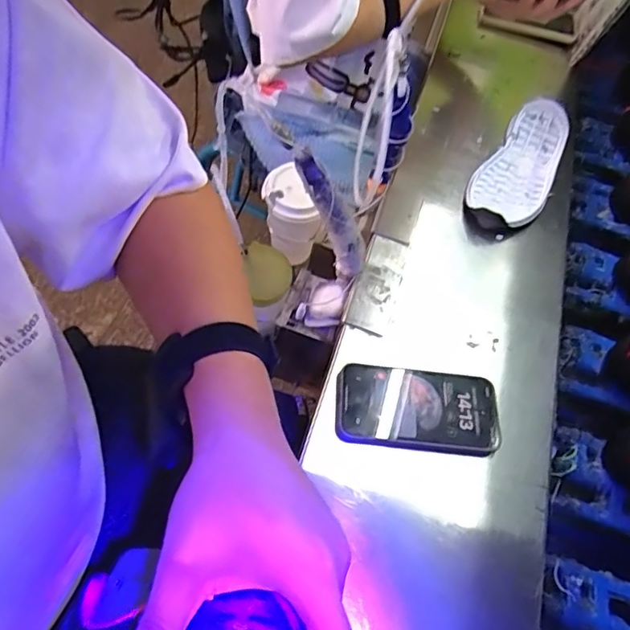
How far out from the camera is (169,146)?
369 mm

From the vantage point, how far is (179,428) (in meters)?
0.351

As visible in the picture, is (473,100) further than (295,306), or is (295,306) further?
(473,100)

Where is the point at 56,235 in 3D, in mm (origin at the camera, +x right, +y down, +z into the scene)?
(-155, -47, 319)

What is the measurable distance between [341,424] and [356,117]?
1.813 ft

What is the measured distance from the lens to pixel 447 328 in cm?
60.7

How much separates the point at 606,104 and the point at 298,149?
27.92 inches

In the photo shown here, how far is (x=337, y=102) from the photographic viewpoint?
2.716 feet

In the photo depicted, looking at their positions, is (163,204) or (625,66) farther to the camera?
(625,66)

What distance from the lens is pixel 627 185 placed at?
0.807m

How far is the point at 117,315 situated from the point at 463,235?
1025 millimetres

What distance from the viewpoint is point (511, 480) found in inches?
20.95

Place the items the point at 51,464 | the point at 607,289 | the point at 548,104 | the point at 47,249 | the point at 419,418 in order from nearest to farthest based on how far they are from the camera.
the point at 47,249, the point at 51,464, the point at 419,418, the point at 607,289, the point at 548,104

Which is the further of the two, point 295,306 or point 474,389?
point 295,306

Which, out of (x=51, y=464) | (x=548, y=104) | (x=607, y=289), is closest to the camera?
(x=51, y=464)

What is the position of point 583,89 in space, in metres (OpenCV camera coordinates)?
(0.486, -0.407, 0.963)

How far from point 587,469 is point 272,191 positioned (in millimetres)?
498

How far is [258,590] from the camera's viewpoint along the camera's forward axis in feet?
0.844

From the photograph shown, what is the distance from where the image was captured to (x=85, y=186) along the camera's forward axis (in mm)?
312

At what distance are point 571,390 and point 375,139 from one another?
0.500 meters

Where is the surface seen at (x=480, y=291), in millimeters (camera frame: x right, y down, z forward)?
(200, -29, 642)

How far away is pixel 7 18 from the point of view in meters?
0.246

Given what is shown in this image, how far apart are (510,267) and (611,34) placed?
1.728 ft
